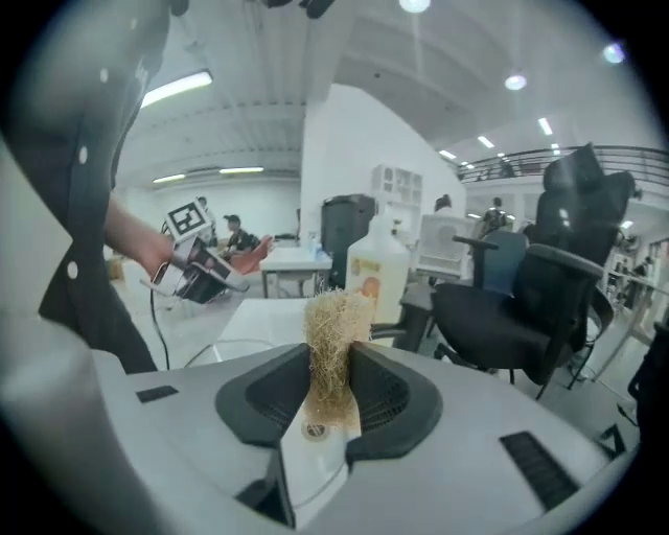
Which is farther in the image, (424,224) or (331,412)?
(424,224)

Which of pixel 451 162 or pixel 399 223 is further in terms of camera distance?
pixel 451 162

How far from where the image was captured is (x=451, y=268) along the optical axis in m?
1.188

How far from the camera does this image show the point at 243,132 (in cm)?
230.4

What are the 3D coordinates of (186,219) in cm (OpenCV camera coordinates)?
(-23.8, -7.4, 20.1)

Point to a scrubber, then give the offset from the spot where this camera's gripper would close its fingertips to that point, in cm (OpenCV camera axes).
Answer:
(335,324), offset (0.9, -1.2, -0.3)

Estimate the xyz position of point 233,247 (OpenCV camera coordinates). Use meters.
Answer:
(-1.577, -0.283, 2.310)

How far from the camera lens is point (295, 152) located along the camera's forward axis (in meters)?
3.404

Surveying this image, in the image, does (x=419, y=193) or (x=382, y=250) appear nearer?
(x=382, y=250)

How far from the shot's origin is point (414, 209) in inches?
111.83

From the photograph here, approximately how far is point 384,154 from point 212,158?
4.091 metres

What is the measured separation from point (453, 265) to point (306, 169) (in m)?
1.934

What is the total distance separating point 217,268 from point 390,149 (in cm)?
347.5

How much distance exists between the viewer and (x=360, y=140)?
237.8 centimetres

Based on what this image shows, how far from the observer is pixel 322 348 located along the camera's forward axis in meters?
0.097

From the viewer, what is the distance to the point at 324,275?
108.5 centimetres

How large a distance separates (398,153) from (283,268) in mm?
3195

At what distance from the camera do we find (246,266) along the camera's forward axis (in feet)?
7.895
